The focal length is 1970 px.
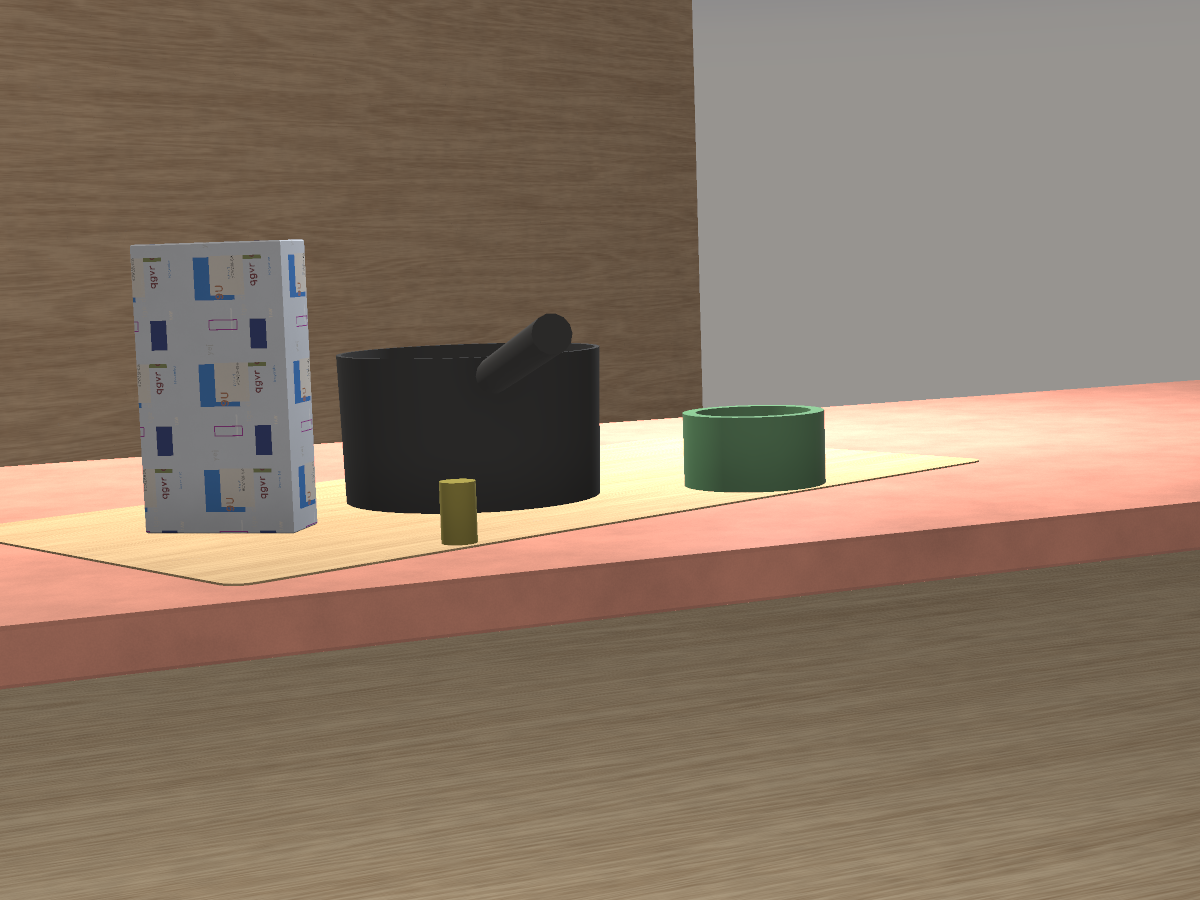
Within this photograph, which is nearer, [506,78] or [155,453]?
[155,453]

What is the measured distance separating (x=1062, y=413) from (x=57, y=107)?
3.412 m

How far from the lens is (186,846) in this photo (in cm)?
305.4

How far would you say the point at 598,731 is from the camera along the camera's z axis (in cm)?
368.9

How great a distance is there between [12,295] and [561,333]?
375.6cm

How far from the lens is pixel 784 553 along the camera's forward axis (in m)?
1.046

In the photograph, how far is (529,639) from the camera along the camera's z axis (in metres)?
4.567

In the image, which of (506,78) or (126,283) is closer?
(126,283)

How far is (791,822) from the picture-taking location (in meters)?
3.078

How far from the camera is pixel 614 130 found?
6225 millimetres

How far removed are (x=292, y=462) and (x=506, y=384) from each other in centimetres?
13.2

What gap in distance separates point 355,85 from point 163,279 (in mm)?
4319

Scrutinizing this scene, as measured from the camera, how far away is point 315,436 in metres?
5.284

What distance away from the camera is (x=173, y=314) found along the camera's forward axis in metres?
1.139

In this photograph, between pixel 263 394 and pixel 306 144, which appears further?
pixel 306 144

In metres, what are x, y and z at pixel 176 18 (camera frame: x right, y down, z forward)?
(-1.046, -1.066, 4.864)

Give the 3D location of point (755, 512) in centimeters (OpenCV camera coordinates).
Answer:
(9.3, 3.7, 117.4)
